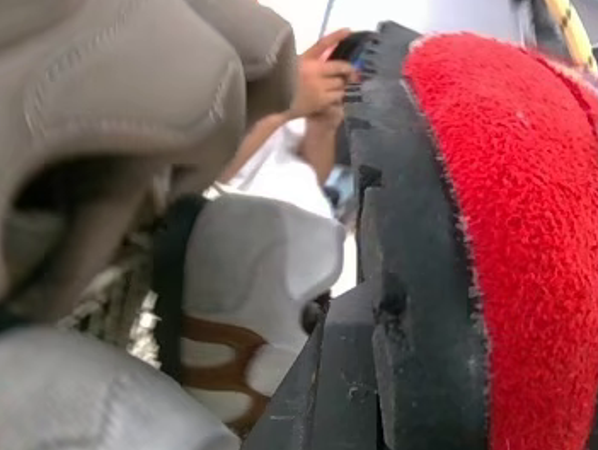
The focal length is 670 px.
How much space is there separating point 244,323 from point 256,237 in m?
0.031

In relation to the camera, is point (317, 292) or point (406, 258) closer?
point (406, 258)

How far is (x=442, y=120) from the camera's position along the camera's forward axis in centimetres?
6.8

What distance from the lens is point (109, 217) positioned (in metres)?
0.197

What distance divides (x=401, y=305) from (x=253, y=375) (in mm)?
196

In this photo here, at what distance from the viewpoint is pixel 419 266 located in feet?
0.197

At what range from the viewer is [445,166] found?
0.064 m

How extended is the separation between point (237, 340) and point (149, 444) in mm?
108

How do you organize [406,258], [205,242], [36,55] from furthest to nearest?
[205,242], [36,55], [406,258]

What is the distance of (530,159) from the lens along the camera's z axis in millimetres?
62

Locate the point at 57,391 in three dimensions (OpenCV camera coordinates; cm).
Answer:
(-4.9, 3.4, 14.2)

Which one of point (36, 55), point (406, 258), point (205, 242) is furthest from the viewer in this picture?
point (205, 242)

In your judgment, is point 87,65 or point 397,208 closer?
point 397,208

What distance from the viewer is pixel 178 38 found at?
0.158m

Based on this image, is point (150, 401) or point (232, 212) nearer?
point (150, 401)

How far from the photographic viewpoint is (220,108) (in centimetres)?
16.0

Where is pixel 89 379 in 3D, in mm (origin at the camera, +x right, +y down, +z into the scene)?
(-43, 32, 145)

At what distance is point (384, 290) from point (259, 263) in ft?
0.595

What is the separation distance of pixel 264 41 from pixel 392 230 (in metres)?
0.183

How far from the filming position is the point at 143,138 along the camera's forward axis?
153 mm

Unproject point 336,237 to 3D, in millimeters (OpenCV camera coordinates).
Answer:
(14, 5, 250)

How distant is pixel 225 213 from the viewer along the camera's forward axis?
249mm
